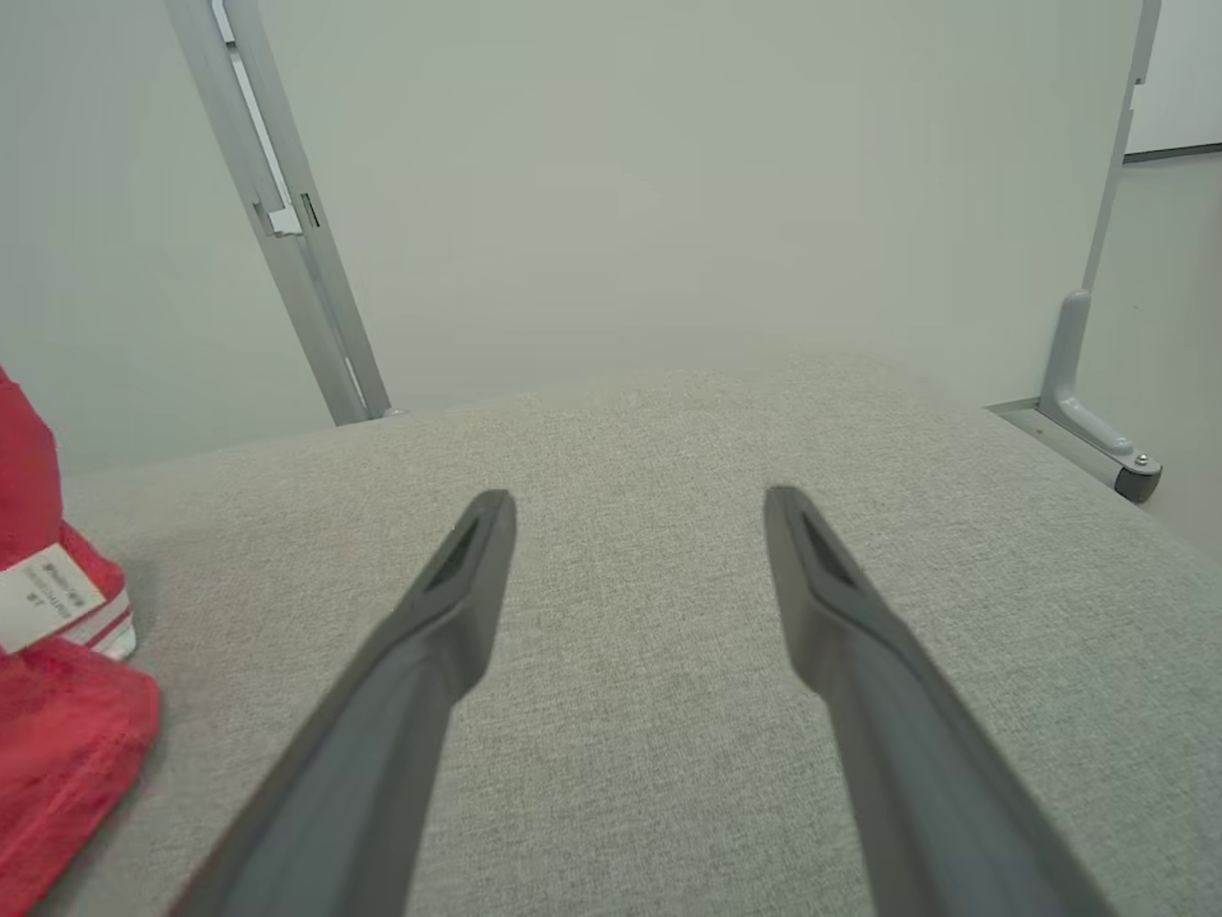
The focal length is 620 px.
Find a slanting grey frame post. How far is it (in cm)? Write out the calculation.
Location: (303, 256)
Edges: (248, 217), (317, 192)
Apparent size = √((317 - 248)² + (217 - 192)²) = 73 px
Actual size ≈ 7.7 cm
Depth = focal length · actual size / apparent size = 620 · 7.7 / 73 = 65.4 cm
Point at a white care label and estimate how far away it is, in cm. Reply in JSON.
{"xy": [42, 596], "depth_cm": 21.9}
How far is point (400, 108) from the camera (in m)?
0.644
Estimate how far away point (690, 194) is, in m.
0.733
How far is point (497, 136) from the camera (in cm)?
67.1
